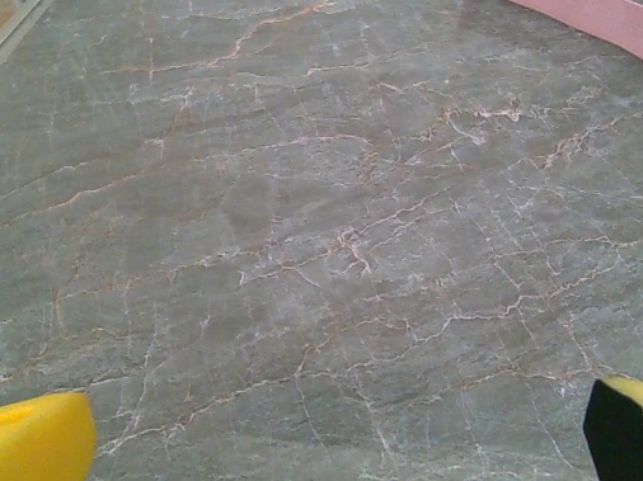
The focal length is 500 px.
The pink strap at pixel column 618, row 24 lies at roughly 25.5 cm from the camera.
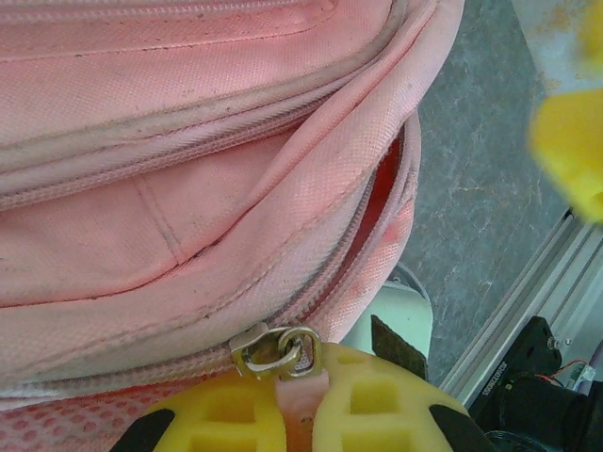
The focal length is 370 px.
The spot at column 518, row 213 lies at roughly 40.4 cm from the camera.
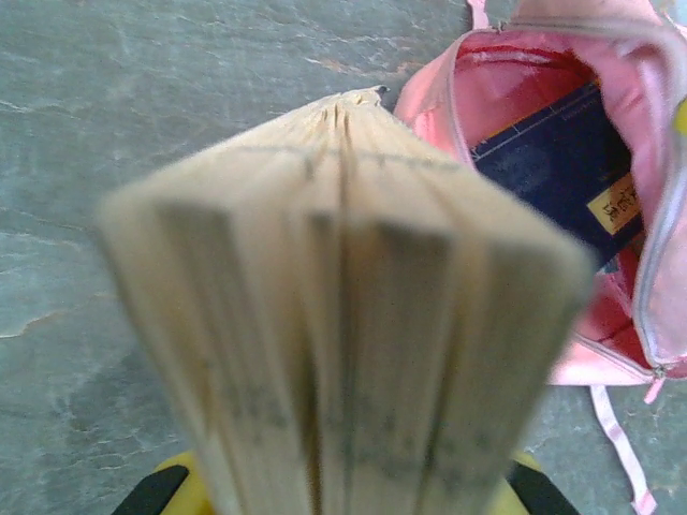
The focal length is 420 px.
The spot at column 158, row 490 lies at roughly 6.9 cm from the camera.
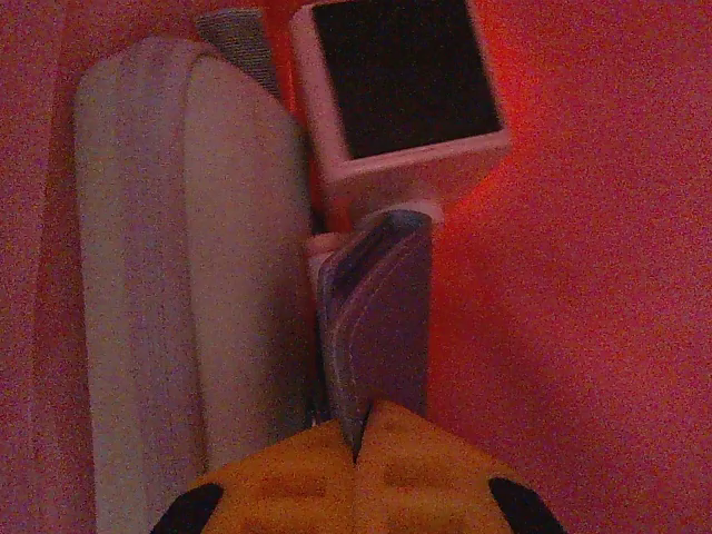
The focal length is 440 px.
The spot at column 205, row 481 lies at roughly 6.6 cm from the camera.
